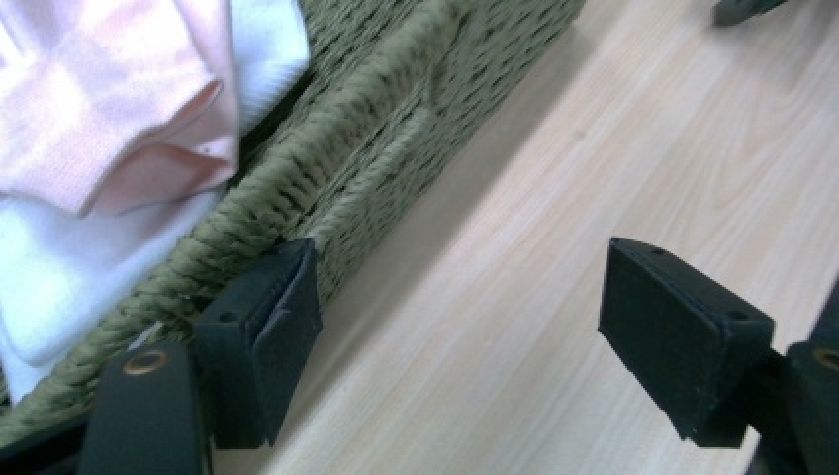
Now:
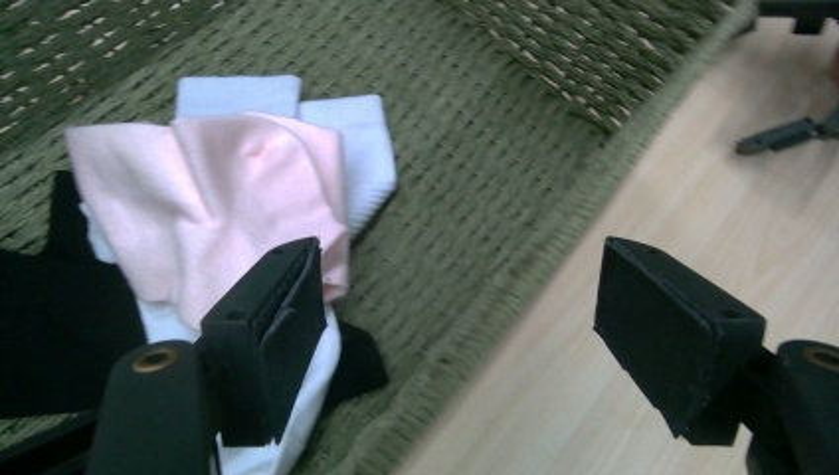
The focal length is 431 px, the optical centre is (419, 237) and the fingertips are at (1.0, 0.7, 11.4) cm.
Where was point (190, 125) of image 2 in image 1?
out of view
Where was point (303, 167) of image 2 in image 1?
[167, 13]
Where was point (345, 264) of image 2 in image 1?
[233, 137]
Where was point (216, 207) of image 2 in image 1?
[27, 40]
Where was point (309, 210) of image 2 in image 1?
[175, 64]
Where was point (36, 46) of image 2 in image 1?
out of view
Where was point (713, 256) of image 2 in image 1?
[693, 137]
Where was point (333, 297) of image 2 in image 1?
[220, 180]
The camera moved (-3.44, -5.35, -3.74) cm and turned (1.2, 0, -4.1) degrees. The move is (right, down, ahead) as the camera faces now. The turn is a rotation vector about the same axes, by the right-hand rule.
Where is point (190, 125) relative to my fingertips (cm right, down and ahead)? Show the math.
Same point in image 1: out of view, so can't triangulate
Depth ≈ 18.1 cm
Right of the camera = (x - centre x) · depth / focal length = (190 - 419) · 18.1 / 431 = -9.6 cm
Down from the camera = (y - centre y) · depth / focal length = (125 - 237) · 18.1 / 431 = -4.7 cm
Offset = (right, down, depth) - fingertips = (-9.6, -4.7, 18.1) - (1.0, 0.7, 11.4) = (-10.6, -5.4, 6.7) cm
Between the fingers? no
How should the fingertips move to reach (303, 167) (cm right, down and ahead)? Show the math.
Same point in image 1: (167, 13)
Lens distortion: small
With the camera's turn undone = (167, 13) rotated by (-1.2, 0, 4.1) degrees = (186, 7)
Parallax in y = 7 - 167 = -160 px
Pixels from centre = 7 - 237 = -230 px
Depth = (focal length · move down - pixels from centre · move ahead) / parallax = (431 · (-5.35) - (-230) · (-3.74)) / (-160) = (-2305.85 - 860.2) / (-160) = -3166.05 / (-160) = 19.8 cm
Right of the camera = (x - centre x) · depth / focal length = (303 - 419) · 19.8 / 431 = -5.3 cm
Down from the camera = (y - centre y) · depth / focal length = (167 - 237) · 19.8 / 431 = -3.2 cm
Offset = (right, down, depth) - fingertips = (-5.3, -3.2, 19.8) - (1.0, 0.7, 11.4) = (-6.3, -3.9, 8.4) cm
Between the fingers? no
